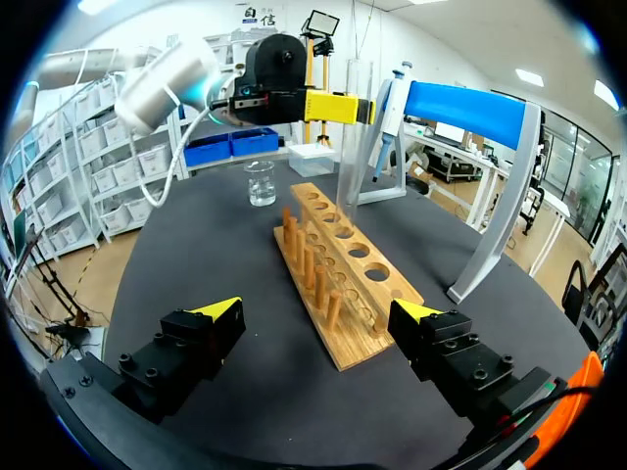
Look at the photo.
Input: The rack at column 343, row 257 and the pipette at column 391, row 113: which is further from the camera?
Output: the pipette
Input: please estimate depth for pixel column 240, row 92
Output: 0.167 meters
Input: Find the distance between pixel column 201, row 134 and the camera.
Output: 1.831 meters
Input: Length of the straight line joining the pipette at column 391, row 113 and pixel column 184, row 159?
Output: 1.764 meters
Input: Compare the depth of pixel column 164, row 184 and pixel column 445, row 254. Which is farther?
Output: pixel column 164, row 184
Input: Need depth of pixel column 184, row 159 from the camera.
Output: 1.443 meters
